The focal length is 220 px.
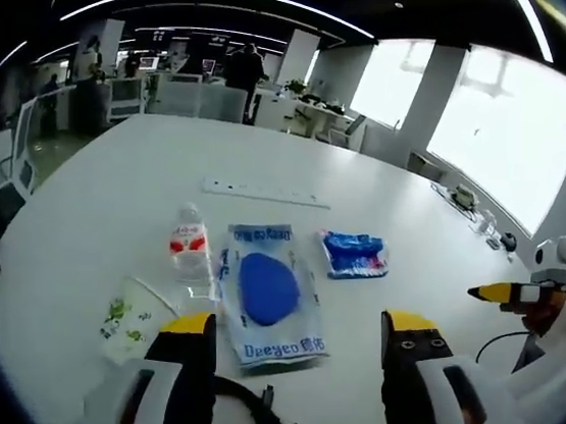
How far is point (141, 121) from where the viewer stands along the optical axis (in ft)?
2.228

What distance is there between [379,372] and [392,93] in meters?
3.833

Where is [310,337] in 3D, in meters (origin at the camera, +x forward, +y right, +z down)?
(0.207, 0.028, 0.138)

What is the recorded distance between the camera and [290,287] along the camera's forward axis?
0.874ft

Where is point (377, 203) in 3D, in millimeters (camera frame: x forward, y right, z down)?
(609, 286, -28)

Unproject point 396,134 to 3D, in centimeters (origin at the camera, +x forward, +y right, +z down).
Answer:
(275.0, 166.4, -118.6)

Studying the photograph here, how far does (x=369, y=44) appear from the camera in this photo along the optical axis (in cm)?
338.8

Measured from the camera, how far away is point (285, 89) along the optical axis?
10.445 ft

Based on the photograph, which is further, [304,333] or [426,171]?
[426,171]

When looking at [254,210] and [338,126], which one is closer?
[254,210]

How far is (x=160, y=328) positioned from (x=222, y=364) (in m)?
0.073

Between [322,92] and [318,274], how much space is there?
19.501 ft

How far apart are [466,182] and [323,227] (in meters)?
2.275

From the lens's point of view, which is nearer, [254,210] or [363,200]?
[254,210]

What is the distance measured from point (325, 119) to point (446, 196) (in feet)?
8.899

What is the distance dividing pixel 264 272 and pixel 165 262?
5.39 inches

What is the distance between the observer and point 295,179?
1.858 ft

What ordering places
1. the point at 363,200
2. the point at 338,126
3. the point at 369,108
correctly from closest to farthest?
the point at 363,200 < the point at 338,126 < the point at 369,108

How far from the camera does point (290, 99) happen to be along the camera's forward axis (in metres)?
2.870

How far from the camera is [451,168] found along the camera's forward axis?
1.865 meters

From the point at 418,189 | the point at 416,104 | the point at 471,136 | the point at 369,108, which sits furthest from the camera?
the point at 369,108

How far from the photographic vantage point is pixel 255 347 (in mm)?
186

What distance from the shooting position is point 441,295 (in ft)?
1.105
